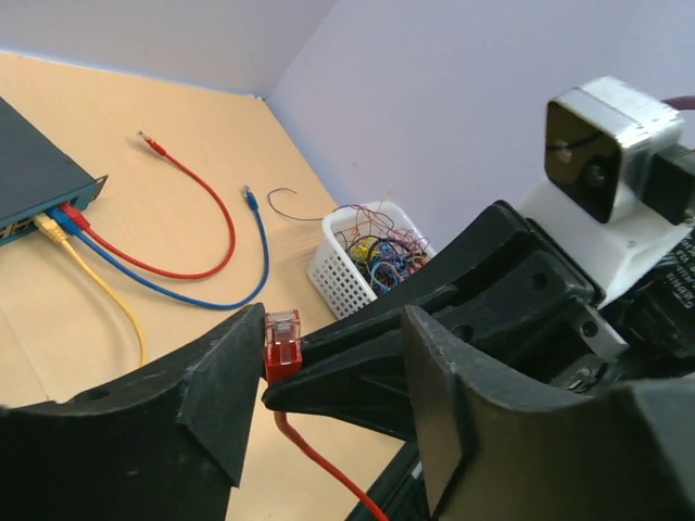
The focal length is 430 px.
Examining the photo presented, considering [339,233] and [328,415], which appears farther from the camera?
[339,233]

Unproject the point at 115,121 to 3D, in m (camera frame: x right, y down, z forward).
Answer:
(-0.325, -0.202, 0.583)

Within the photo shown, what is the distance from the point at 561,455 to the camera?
0.155 feet

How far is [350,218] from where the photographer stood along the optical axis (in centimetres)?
66.2

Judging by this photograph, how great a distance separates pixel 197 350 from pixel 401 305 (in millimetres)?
92

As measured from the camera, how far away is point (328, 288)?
63.9 centimetres

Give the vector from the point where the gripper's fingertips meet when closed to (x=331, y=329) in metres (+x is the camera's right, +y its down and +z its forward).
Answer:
(-0.002, 0.009, 0.022)

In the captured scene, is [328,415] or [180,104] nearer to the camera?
[328,415]

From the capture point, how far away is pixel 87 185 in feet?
1.455

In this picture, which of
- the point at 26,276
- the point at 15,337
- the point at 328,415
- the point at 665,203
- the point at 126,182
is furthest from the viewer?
the point at 126,182

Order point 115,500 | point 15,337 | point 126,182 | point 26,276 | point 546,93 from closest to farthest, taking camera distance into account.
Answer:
point 115,500 < point 15,337 < point 26,276 < point 126,182 < point 546,93

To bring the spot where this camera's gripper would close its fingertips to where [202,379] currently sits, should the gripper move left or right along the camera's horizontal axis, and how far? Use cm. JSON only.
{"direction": "left", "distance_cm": 2.5}

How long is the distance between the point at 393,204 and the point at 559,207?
1.980 ft

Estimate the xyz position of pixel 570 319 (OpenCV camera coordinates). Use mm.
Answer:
(80, 19, 153)

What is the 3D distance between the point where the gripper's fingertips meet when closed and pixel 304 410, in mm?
47

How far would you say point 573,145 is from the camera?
15.5 centimetres

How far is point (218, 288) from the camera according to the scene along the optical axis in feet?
1.762

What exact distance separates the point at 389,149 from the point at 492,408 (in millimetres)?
790

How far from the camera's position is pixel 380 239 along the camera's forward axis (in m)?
0.721

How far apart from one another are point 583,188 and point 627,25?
61.5cm

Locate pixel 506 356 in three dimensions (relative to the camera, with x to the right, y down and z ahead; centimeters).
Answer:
(5.9, 3.4, 15.9)

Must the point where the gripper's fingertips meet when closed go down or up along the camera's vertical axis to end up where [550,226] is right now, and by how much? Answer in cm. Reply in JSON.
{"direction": "up", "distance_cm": 3.3}

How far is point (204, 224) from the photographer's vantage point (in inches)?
23.02

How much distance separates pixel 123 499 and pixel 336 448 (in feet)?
1.619

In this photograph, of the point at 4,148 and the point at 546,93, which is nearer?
the point at 4,148

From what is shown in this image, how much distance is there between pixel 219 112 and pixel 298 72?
8.11 inches

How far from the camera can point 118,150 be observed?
556 millimetres
